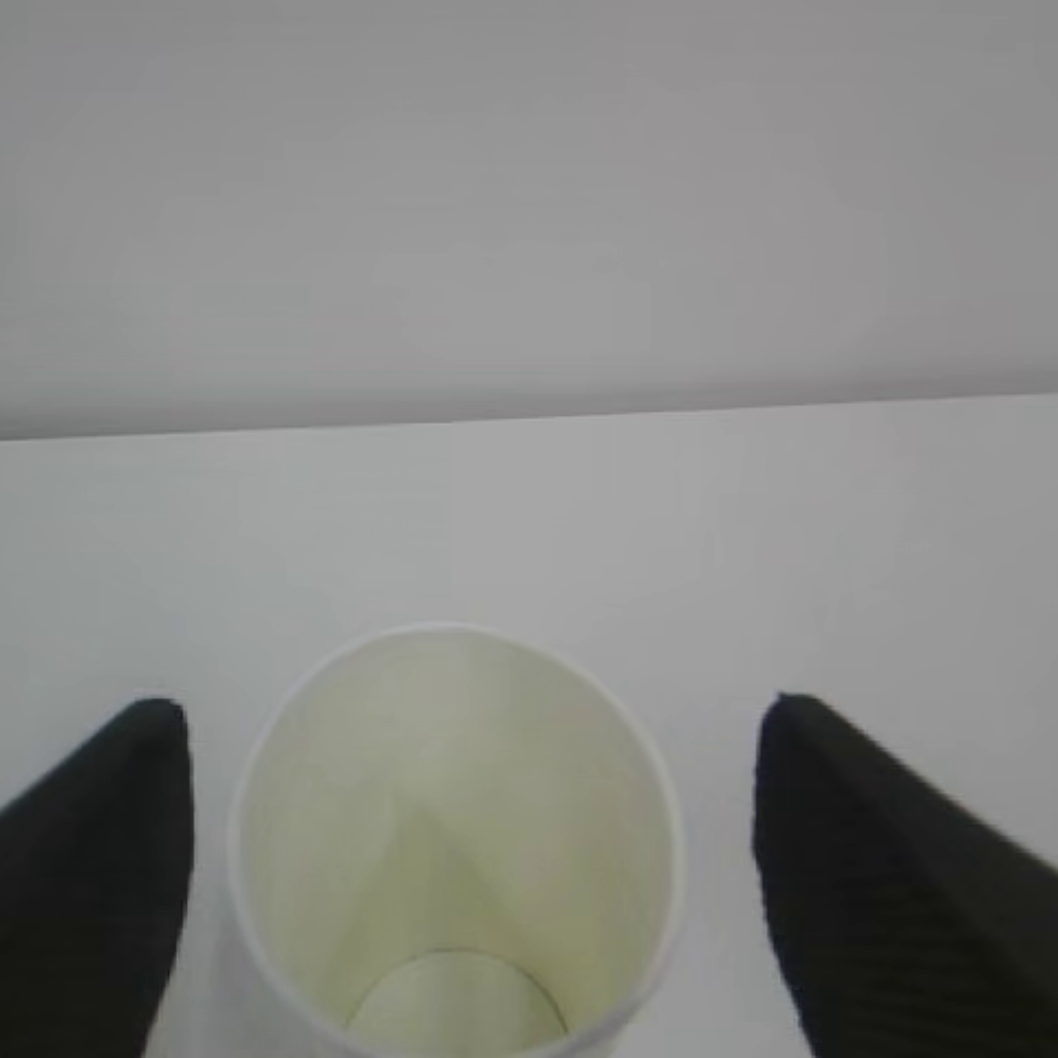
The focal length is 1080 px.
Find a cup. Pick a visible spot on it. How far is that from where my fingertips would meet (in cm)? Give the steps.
Where the fingertips would meet: pixel (472, 778), depth ≈ 12.0 cm
Cup: pixel (452, 849), depth ≈ 26.7 cm
Forward = object depth − fingertip depth = 26.7 − 12.0 = 14.7 cm
Right of the fingertips ≈ -0.2 cm
Down from the fingertips ≈ 5.6 cm
Total distance = √(forward² + right² + down²) = √(14.7² + (-0.2)² + 5.6²) = 15.7 cm
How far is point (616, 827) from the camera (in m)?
0.220
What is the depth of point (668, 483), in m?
0.455
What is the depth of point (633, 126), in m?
0.408
